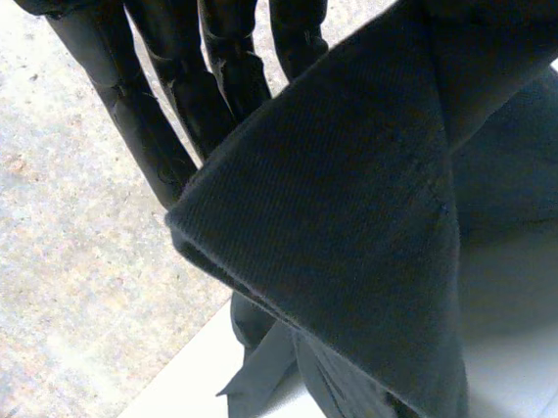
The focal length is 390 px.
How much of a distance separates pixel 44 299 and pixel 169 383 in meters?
0.246

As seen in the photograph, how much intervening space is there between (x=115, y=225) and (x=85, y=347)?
0.212 m

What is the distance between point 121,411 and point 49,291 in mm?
246

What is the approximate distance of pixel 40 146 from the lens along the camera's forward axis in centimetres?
60.6

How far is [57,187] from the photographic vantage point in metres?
0.618

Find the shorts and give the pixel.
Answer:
(360,232)

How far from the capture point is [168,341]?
27.21 inches

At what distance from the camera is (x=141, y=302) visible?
673 mm

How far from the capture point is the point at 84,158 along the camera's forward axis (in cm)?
62.7

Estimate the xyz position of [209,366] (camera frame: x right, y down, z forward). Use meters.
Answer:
(-0.107, 0.240, 0.587)

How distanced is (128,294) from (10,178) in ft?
0.854

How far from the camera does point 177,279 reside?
0.689 m

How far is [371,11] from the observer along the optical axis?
76.9 centimetres

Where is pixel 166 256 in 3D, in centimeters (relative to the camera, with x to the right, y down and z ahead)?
(-19.8, 8.5, 68.0)

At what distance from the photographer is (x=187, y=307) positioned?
0.698m
